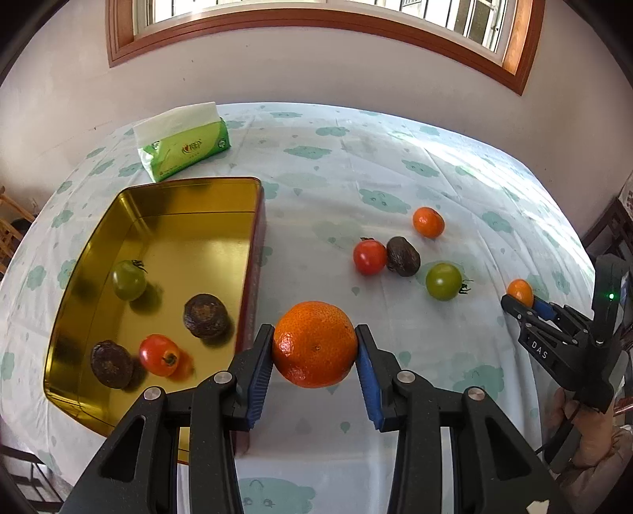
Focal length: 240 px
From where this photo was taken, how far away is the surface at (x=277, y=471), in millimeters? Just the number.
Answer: 125
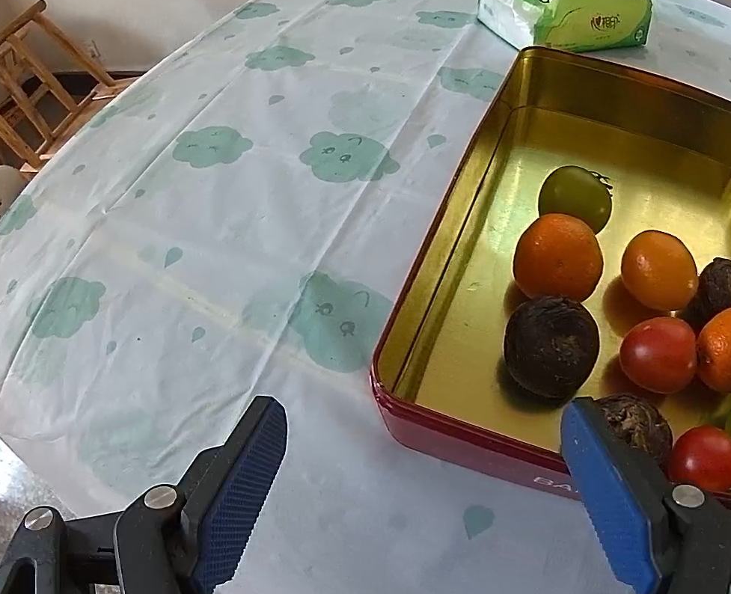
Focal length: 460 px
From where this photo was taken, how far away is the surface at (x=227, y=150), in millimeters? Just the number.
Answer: 299
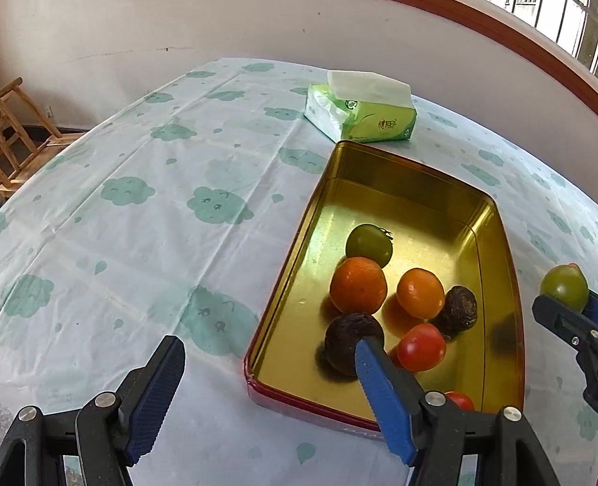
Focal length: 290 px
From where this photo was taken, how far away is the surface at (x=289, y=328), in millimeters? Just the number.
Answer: 193
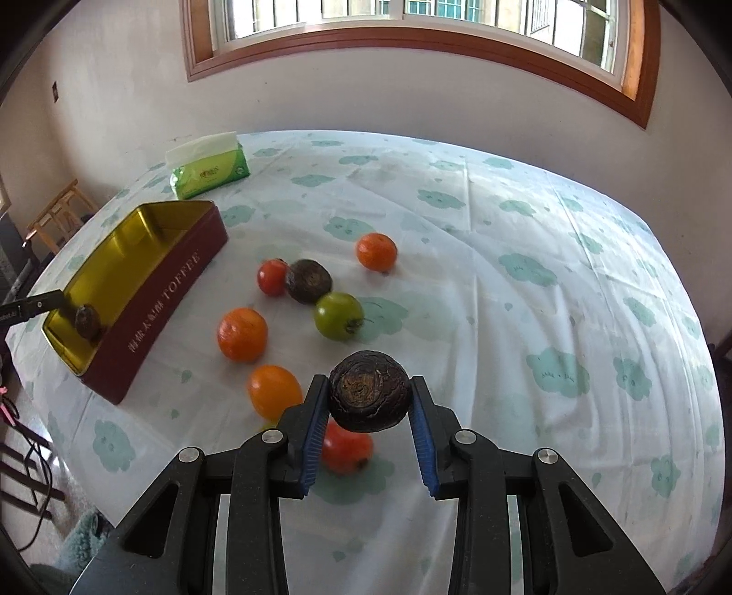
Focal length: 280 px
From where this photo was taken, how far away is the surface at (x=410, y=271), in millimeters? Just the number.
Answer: 264
